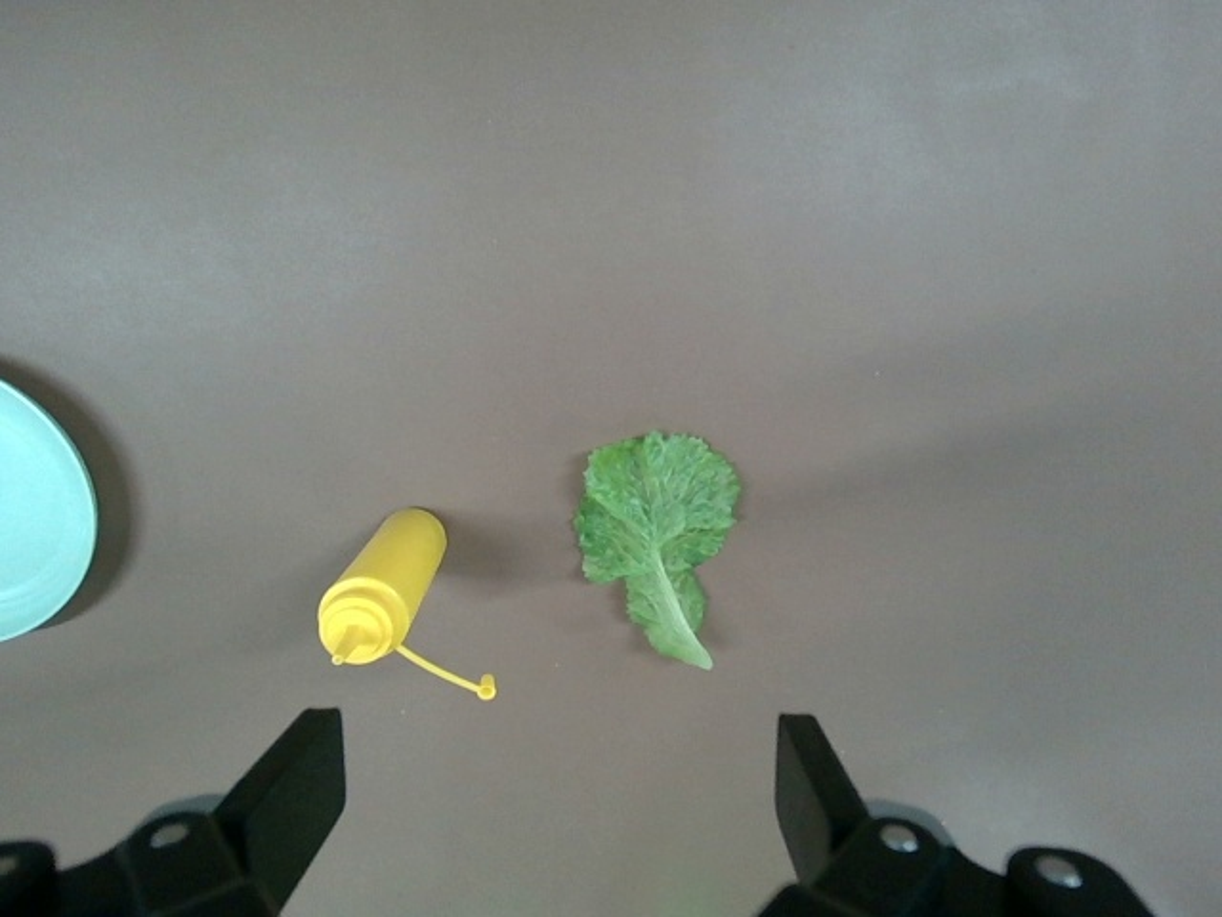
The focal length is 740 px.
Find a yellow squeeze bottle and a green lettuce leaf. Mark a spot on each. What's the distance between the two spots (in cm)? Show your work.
Yellow squeeze bottle: pixel (367, 612), depth ≈ 37.7 cm
Green lettuce leaf: pixel (655, 514), depth ≈ 51.3 cm
Offset in the image plane ≈ 16.0 cm
Depth offset = 51.3 - 37.7 = 13.6 cm
Total distance = sqrt(offset in the image plane^2 + depth offset^2) = sqrt(16.0^2 + 13.6^2) = 21.0 cm
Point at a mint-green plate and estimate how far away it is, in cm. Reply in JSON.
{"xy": [48, 507], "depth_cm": 49.3}
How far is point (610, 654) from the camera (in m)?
0.557
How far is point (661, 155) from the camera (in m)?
0.475
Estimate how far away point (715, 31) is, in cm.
46.0
